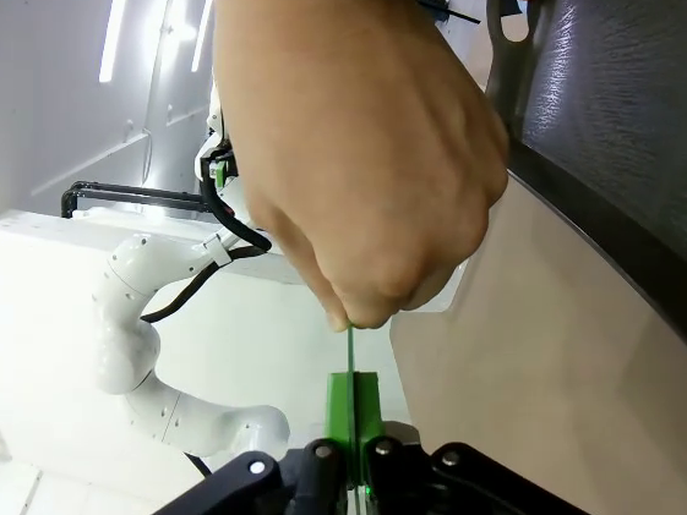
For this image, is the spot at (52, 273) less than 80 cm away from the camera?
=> nope
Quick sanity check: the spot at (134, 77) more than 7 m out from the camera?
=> nope
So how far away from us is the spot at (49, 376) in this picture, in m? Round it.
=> 1.98 m
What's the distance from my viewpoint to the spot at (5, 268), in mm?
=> 1699 mm
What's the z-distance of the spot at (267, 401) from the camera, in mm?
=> 2049 mm
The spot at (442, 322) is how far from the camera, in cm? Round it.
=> 60 cm
